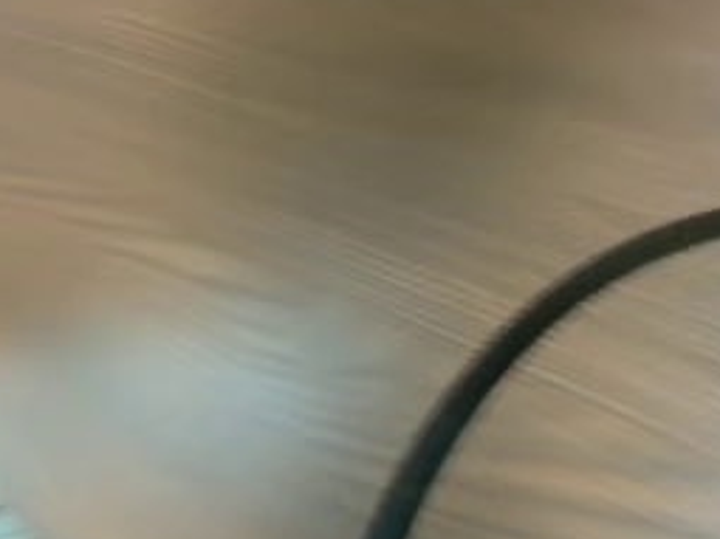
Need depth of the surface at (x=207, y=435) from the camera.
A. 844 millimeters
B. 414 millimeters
B
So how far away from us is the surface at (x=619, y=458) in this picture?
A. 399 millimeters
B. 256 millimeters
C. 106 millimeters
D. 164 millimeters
B
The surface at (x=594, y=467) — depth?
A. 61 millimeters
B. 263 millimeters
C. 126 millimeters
B
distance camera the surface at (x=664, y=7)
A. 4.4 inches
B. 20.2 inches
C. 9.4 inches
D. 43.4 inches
C
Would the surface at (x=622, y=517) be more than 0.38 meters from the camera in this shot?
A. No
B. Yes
A
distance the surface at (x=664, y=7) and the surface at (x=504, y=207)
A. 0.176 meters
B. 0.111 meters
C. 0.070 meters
C
